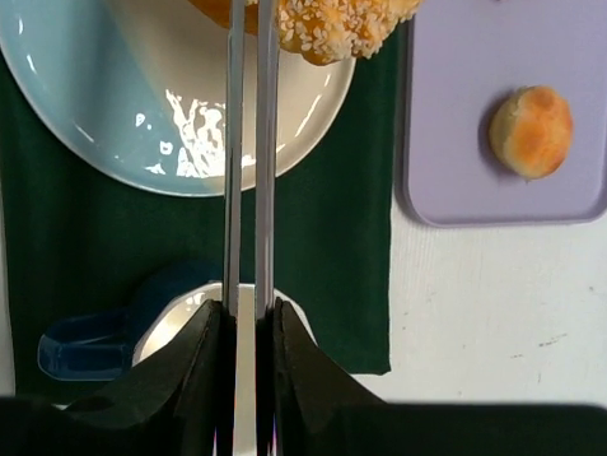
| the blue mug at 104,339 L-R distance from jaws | 6.9 centimetres left |
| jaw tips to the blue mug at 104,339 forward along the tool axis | 3.1 centimetres |
